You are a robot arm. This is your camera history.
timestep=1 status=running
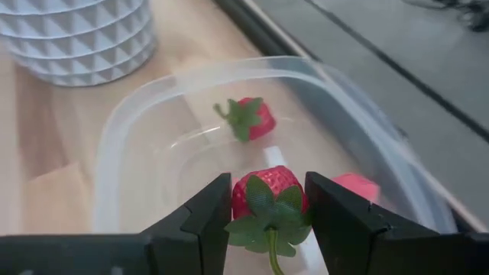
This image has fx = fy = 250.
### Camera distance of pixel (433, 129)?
1310mm

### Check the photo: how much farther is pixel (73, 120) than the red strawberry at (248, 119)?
35mm

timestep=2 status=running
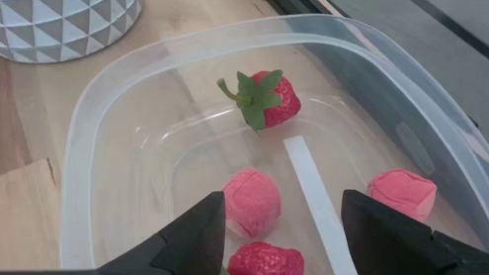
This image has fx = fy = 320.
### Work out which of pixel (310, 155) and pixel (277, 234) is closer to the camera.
Pixel (277, 234)

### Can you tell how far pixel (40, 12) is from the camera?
197mm

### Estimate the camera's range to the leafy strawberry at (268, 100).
167mm

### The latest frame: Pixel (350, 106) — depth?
200mm

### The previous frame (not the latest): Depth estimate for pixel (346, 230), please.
72mm

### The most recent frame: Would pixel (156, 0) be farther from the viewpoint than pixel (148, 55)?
Yes

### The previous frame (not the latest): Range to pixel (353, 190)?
153mm

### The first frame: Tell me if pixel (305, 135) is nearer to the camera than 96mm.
No

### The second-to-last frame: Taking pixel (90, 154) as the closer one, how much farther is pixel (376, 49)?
1515mm

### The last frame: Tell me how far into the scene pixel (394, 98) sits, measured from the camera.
171mm

